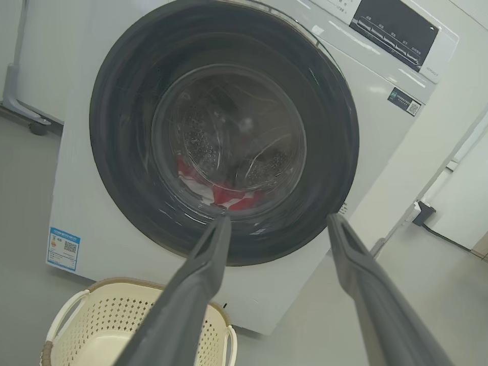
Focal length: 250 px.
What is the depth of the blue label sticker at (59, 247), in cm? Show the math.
Real span ≈ 6.3 cm
Edges: (48, 246), (78, 251)
Span in pixels = √((78 − 48)² + (251 − 246)²) = 30 px
Depth = focal length × real span ÷ span in pixels = 250 × 6.3 ÷ 30 = 52.5 cm
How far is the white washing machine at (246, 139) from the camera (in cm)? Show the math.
Real span ≈ 54.6 cm
Edges: (75, 84), (374, 180)
Span in pixels = √((374 − 75)² + (180 − 84)²) = 314 px
Depth = focal length × real span ÷ span in pixels = 250 × 54.6 ÷ 314 = 43.5 cm
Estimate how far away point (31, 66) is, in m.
0.837
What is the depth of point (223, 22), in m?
0.368
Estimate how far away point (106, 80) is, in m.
0.379
